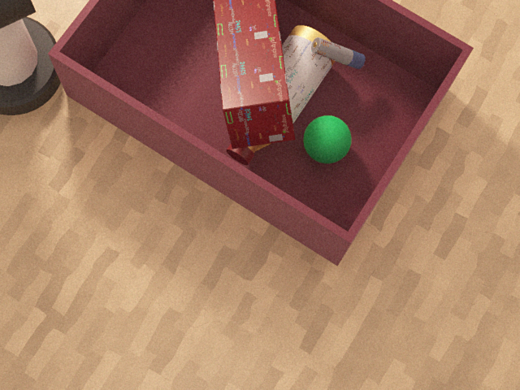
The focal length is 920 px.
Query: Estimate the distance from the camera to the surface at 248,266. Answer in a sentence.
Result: In camera coordinates, the surface at 248,266 has a depth of 105.3 cm.
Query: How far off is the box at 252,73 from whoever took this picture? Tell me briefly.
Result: The depth of the box at 252,73 is 97.2 cm.
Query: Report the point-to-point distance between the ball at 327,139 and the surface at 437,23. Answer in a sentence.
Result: The ball at 327,139 and the surface at 437,23 are 23.4 cm apart.
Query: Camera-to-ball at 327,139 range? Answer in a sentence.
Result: Seen from the camera, the ball at 327,139 lies at a depth of 103.7 cm.
